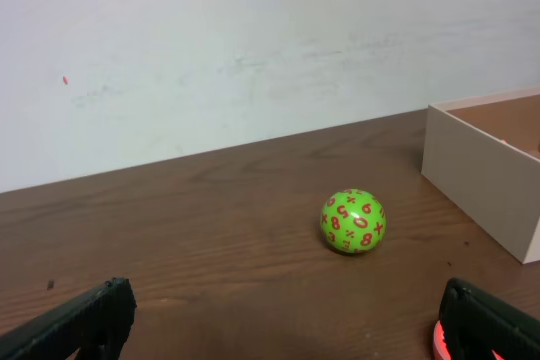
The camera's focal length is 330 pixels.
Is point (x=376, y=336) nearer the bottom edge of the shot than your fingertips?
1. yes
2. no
1. yes
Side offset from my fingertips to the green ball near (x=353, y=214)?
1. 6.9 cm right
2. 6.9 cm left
1. 6.9 cm right
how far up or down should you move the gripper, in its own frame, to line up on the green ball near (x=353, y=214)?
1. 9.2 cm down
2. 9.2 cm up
1. 9.2 cm down
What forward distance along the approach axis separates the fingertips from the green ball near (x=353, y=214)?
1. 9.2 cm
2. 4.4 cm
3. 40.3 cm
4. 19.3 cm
4. 19.3 cm
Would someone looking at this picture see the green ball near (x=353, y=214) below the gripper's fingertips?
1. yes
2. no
2. no
